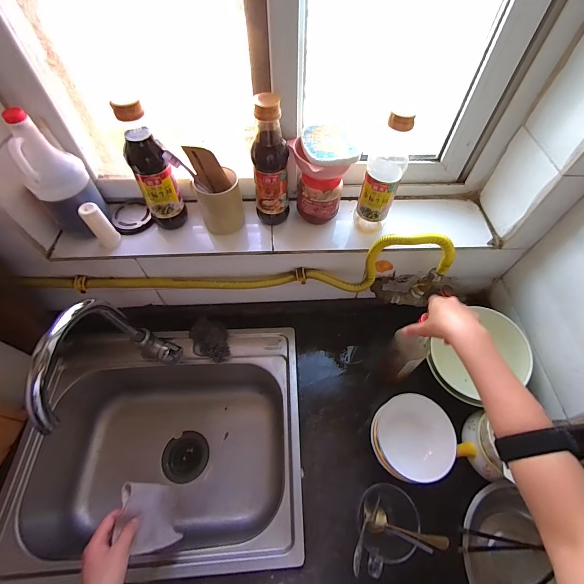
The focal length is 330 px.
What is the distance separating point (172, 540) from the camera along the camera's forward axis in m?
0.60

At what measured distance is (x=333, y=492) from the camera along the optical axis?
0.66 m

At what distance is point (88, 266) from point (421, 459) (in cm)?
72.9

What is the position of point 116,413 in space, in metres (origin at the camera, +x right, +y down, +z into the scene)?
(-0.433, 0.294, 0.873)

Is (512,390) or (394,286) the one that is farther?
(394,286)

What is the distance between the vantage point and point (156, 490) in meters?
0.59

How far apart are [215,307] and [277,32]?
0.57 meters

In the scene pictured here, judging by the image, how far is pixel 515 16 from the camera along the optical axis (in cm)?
41.9

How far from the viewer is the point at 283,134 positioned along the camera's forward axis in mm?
536

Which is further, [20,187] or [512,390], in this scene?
[20,187]

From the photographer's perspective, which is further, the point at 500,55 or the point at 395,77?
the point at 395,77

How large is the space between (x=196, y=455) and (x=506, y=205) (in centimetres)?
91.4

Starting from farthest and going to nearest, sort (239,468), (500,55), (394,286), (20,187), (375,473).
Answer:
(239,468)
(394,286)
(375,473)
(20,187)
(500,55)

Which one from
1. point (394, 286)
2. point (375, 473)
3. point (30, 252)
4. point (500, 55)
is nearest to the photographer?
point (500, 55)

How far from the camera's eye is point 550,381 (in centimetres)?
63.7

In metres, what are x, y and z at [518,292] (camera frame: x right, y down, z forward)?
(0.497, -0.003, 0.702)

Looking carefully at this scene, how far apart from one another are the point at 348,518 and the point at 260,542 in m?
0.16

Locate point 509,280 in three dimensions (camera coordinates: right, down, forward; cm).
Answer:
(49.5, -2.9, 72.9)

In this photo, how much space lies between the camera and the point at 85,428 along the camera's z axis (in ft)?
2.69

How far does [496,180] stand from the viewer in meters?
0.65

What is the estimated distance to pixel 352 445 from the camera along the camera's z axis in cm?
69.8

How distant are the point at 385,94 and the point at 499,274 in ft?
1.59

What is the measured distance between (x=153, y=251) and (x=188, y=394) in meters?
0.44
